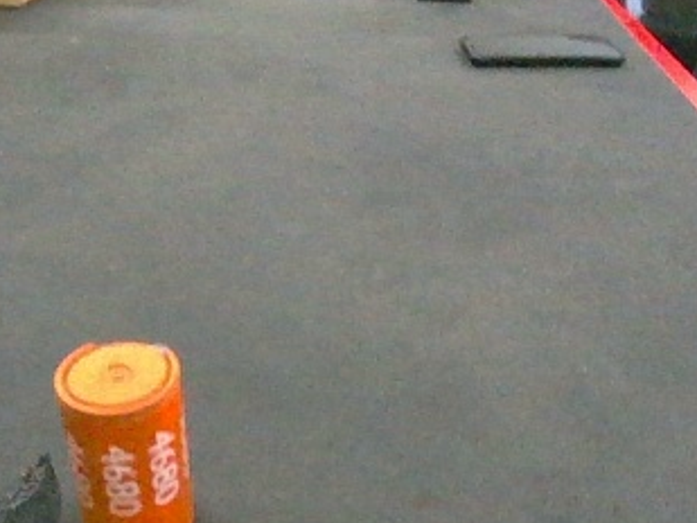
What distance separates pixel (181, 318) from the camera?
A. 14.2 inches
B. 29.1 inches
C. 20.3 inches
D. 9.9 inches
C
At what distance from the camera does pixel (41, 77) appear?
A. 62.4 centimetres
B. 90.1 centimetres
B
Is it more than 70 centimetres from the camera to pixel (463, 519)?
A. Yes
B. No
B
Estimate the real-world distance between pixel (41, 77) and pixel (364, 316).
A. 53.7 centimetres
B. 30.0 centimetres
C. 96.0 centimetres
A
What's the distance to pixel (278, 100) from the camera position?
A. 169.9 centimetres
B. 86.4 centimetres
B
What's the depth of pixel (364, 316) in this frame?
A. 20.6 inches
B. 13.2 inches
A
